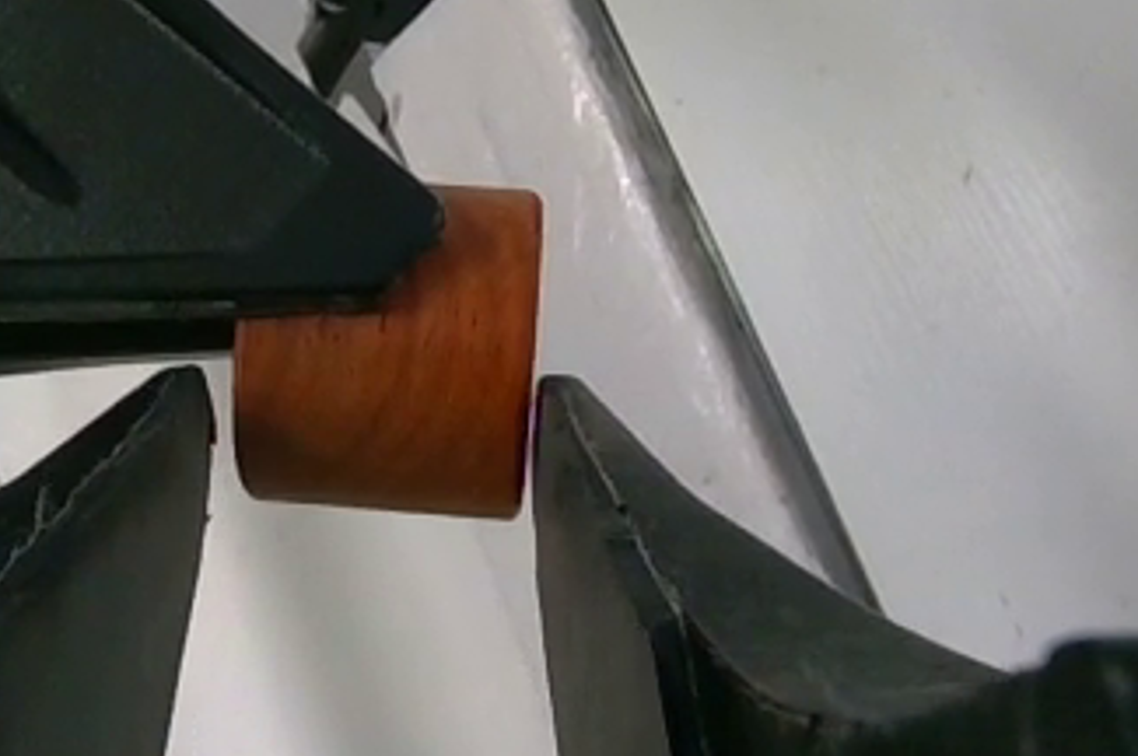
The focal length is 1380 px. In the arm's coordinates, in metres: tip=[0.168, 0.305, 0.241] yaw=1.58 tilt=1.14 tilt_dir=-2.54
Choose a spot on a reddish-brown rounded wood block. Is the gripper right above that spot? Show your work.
Reddish-brown rounded wood block: at (383, 348)
Where the gripper would land: (367, 398)
Offset right in the picture ≈ 0.010 m
Offset up in the picture ≈ 0.006 m
Picture right, in the arm's axes = (cos(yaw), sin(yaw)) = (cos(1.58), sin(1.58)) = (-0.009, 1.000)
Picture up, in the arm's axes = (-sin(yaw), cos(yaw)) = (-1.000, -0.009)
Move = offset right × picture right + offset up × picture up = 0.010 × (-0.009, 1.000) + 0.006 × (-1.000, -0.009) = (-0.006, 0.010) m
New position = tip + move = (0.168, 0.305) + (-0.006, 0.010) = (0.162, 0.315) m
Distance to move = √((-0.006)² + 0.010²) = 0.012 m
Lined up (within 0.02 m)? 0.012 < 0.02, so yes
